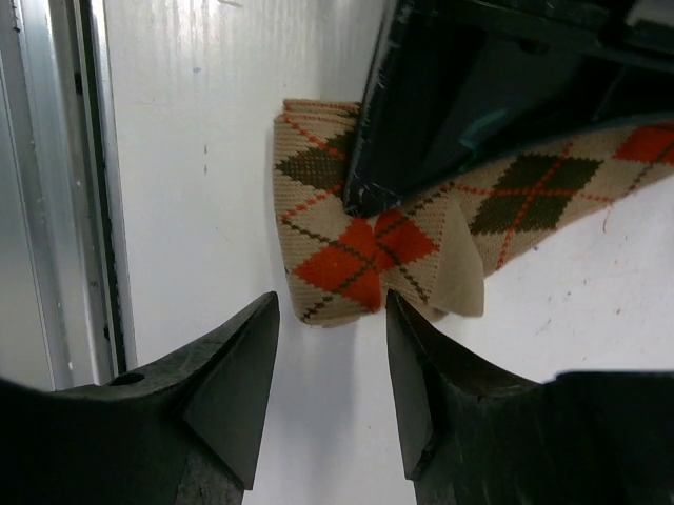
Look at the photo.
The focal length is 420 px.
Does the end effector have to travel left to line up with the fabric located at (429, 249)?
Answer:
Nope
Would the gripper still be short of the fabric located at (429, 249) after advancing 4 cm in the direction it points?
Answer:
Nope
